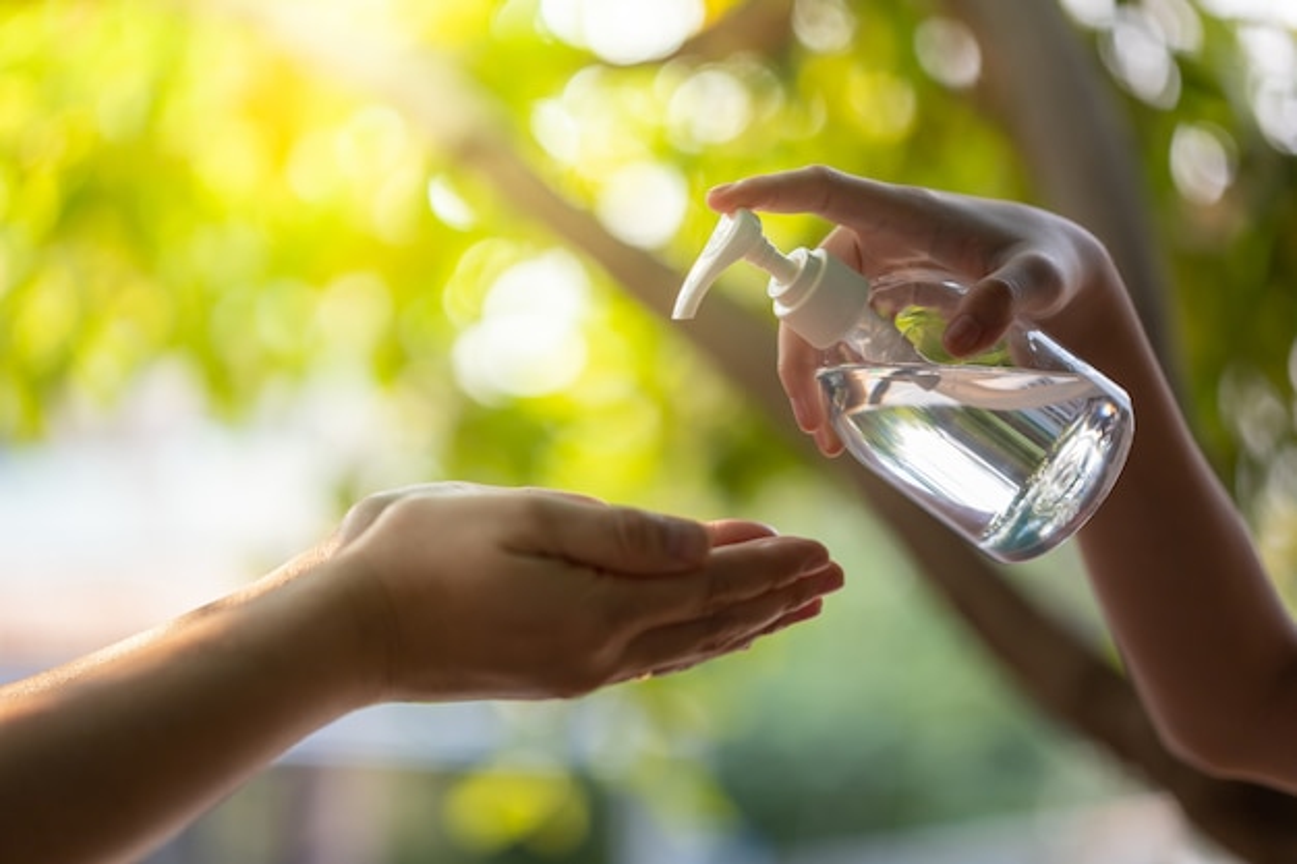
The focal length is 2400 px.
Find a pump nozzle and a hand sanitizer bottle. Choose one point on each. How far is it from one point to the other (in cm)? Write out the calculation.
Pump nozzle: pixel (726, 253), depth ≈ 76.0 cm
Hand sanitizer bottle: pixel (949, 411), depth ≈ 79.7 cm
Difference in the image plane ≈ 9.0 cm
Depth difference = 79.7 - 76.0 = 3.7 cm
Straight-line distance = √(difference in the image plane² + depth difference²) = √(9.0² + 3.7²) = 9.7 cm
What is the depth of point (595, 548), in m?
0.71
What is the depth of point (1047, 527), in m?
0.81
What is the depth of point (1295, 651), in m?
0.93
